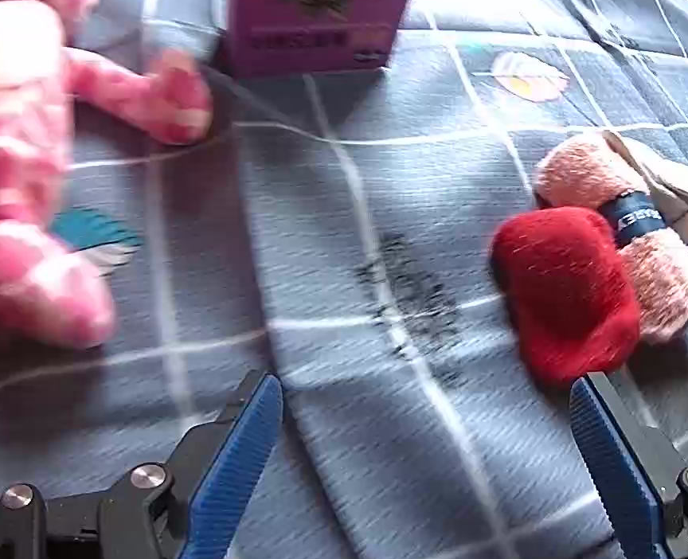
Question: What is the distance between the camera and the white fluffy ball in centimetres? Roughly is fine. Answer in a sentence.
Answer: I can't answer that: there isn't a white fluffy ball in the photo.

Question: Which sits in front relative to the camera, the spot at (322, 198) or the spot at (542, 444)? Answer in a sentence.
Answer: Of the spot at (322, 198) and the spot at (542, 444), the shallower in depth is the spot at (542, 444).

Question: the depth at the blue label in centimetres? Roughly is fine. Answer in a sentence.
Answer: The blue label has a depth from the camera of 22 cm.

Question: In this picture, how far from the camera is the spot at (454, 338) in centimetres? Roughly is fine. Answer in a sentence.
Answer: The spot at (454, 338) has a depth from the camera of 21 cm.

